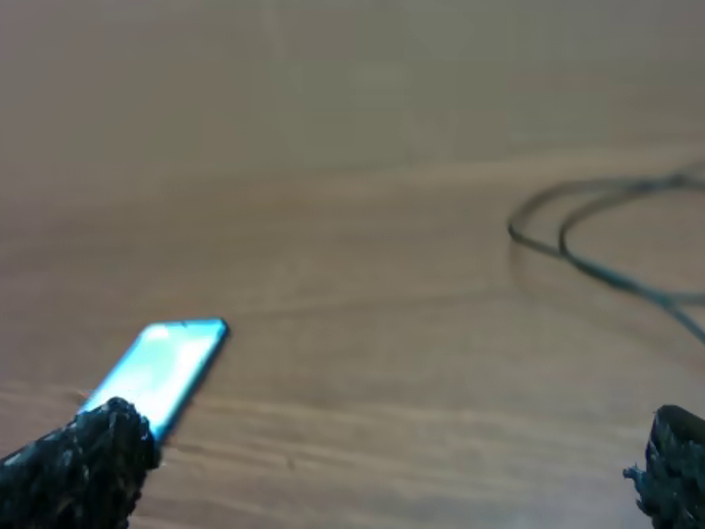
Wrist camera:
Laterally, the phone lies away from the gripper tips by 7 in to the left.
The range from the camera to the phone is 15 in.
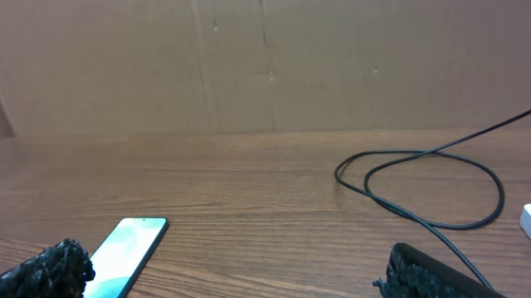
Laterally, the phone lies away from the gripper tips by 6 in to the left.
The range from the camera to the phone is 15 in.
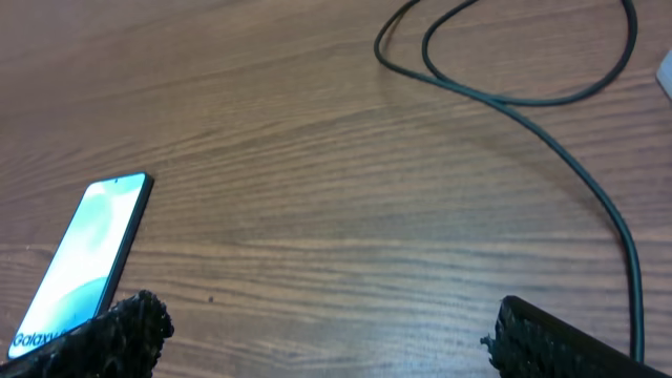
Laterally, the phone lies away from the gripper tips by 8 in to the left.
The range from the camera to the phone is 10 in.
